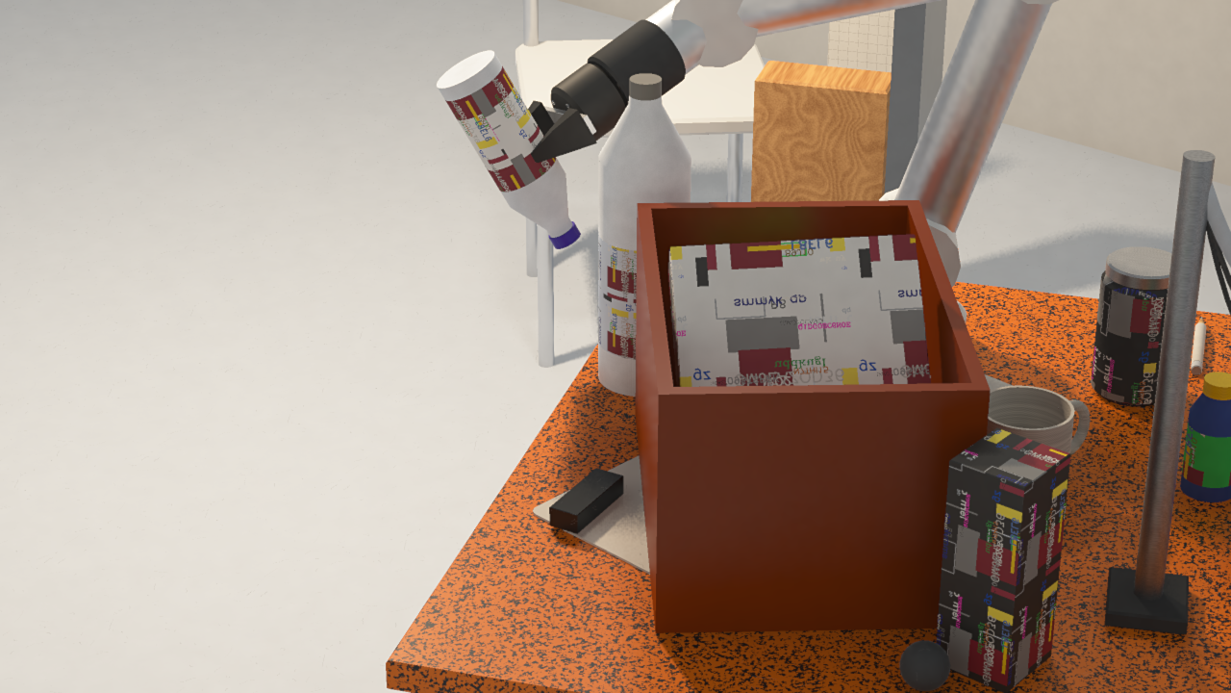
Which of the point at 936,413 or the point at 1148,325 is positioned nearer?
the point at 936,413

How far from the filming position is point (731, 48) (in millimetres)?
2479

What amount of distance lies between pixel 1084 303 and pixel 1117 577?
573 mm

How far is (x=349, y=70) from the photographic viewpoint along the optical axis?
568.9 centimetres

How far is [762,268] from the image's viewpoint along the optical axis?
6.772 ft

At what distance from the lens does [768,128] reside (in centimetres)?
381.5

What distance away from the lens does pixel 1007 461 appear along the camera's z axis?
1898mm

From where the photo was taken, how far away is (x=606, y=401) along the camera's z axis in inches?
94.01

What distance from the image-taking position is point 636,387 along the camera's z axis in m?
2.330

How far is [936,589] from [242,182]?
329.1 cm

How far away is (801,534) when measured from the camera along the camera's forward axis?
198.2 centimetres

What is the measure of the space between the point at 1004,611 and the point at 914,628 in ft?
0.410

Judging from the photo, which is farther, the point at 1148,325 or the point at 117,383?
the point at 117,383

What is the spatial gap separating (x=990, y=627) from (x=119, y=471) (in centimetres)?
234.0

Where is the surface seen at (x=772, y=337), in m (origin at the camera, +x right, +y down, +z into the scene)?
(0.130, -0.008, 2.043)

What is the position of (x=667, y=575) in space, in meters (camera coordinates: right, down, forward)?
(0.042, 0.185, 1.994)

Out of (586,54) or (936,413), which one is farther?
(586,54)
